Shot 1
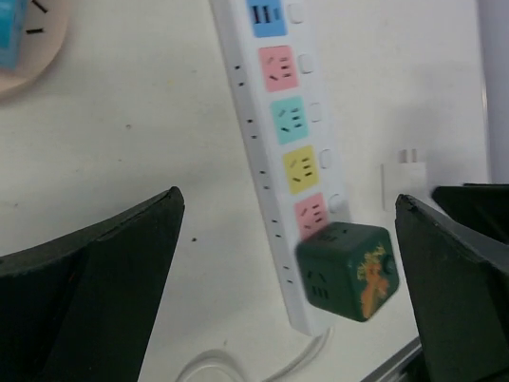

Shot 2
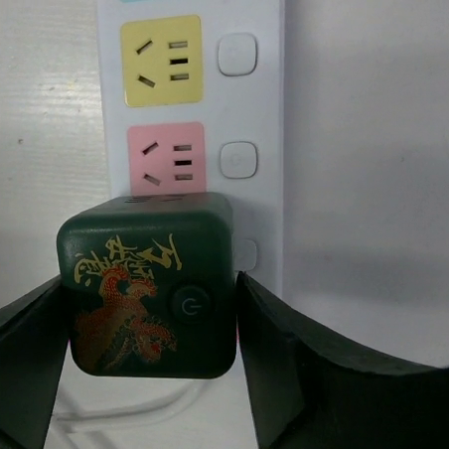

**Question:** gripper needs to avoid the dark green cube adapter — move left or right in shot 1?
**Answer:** Left

